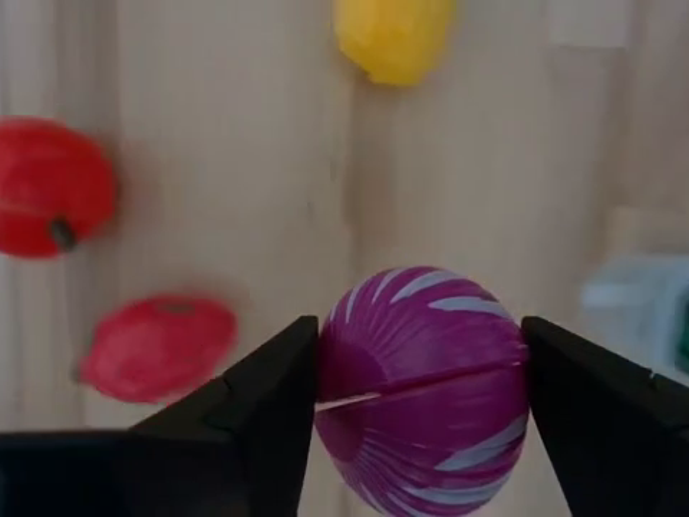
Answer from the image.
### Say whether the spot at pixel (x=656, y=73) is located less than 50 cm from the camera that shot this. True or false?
True

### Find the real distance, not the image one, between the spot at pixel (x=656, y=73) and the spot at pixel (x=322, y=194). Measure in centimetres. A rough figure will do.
18 cm

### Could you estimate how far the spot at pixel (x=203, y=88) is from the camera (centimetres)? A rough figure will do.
22 cm

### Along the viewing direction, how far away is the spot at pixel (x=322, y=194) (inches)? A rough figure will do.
9 in

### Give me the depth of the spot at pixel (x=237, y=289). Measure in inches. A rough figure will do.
9 in

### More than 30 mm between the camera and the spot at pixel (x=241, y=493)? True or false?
True

